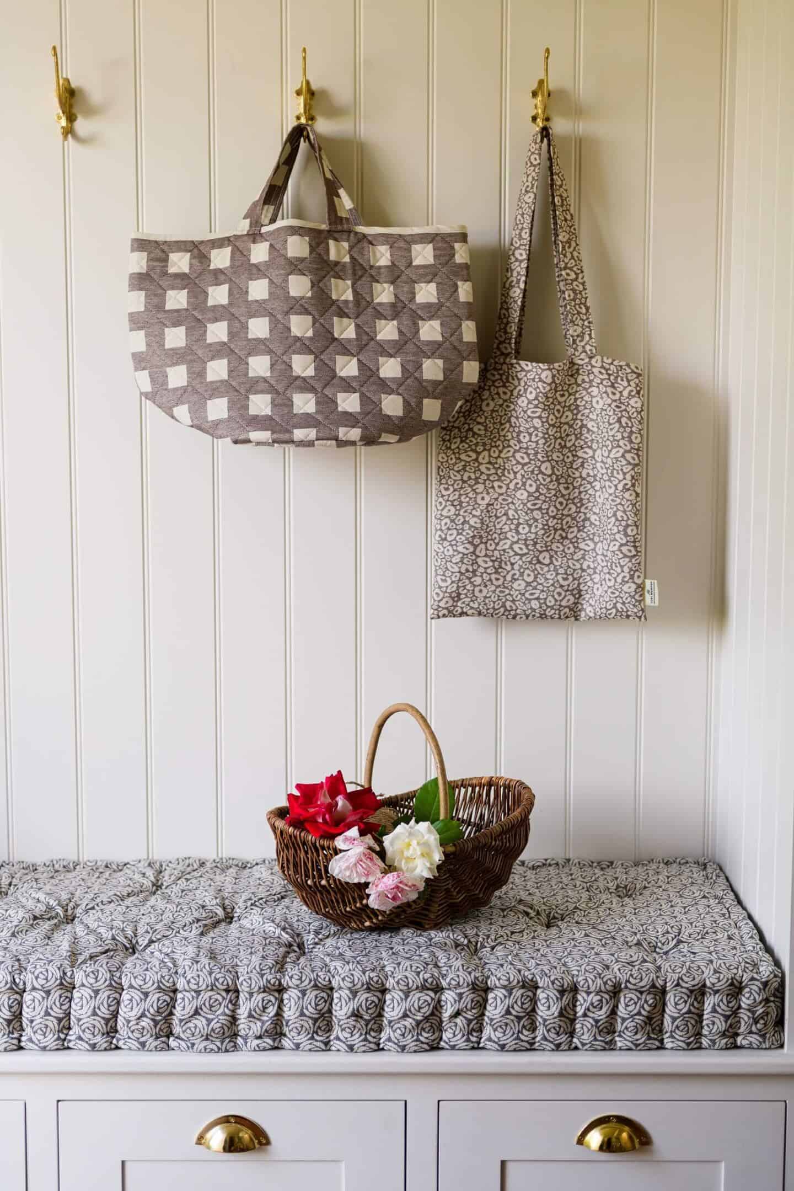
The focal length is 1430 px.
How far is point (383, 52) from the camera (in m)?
2.540
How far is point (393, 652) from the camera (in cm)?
264.3
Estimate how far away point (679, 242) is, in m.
2.570
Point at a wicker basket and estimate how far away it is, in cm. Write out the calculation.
Pixel: (459, 865)
Opposite edges: (292, 884), (527, 817)
Apparent span = √((527 - 292)² + (884 - 817)²) = 244 px
True span ≈ 39.0 cm
Distance from the camera = focal length · true span / apparent span = 1430 · 39.0 / 244 = 228.6 cm
